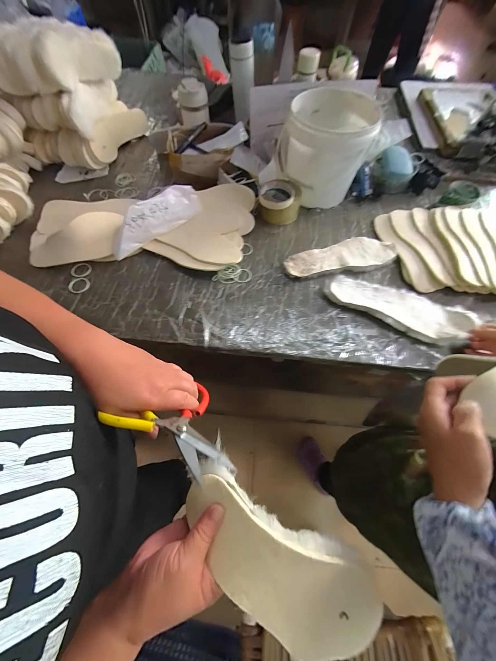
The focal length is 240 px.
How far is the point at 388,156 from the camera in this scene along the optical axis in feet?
2.291

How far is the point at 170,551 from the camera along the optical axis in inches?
8.67

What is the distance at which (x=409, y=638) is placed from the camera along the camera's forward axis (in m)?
0.459

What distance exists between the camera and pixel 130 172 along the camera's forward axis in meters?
0.758

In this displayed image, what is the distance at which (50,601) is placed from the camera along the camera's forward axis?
0.156 m

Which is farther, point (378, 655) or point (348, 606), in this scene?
point (378, 655)

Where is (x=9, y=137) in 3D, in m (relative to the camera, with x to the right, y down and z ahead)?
(-0.581, -0.470, 0.596)

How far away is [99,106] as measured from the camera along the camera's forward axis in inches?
28.00

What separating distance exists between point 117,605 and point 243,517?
12.5cm

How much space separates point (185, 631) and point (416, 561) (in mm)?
904

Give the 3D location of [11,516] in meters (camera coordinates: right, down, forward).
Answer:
(-0.153, 0.120, 0.158)

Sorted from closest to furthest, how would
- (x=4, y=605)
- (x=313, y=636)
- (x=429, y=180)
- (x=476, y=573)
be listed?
(x=4, y=605) < (x=476, y=573) < (x=313, y=636) < (x=429, y=180)

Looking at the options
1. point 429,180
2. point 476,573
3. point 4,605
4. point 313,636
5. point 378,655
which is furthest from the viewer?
point 429,180

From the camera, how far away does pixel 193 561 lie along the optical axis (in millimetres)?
217

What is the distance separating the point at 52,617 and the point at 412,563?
1.634ft

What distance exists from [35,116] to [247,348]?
2.666 ft

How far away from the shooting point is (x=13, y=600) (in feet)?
0.467

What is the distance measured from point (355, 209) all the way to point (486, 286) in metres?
0.365

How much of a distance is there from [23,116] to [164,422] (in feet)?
2.889

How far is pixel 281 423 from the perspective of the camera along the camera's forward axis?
116.4 centimetres

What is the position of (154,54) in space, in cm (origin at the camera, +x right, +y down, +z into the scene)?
(-48.3, -142.4, 126.3)

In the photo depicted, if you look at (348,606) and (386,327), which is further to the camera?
(386,327)
